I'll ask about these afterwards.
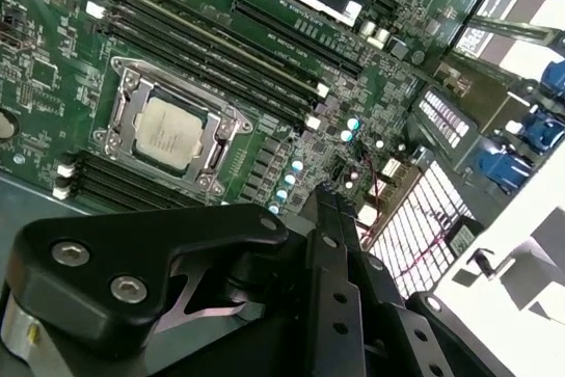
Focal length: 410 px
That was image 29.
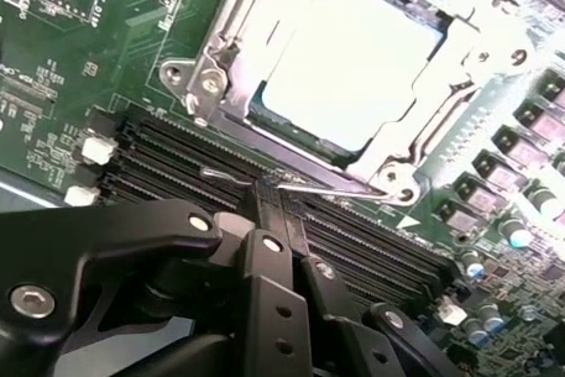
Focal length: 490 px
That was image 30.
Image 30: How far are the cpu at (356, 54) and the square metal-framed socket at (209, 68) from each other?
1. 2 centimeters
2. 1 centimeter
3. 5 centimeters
3. 5 centimeters
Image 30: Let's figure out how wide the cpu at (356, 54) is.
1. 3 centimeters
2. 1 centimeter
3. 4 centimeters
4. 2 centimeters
3. 4 centimeters
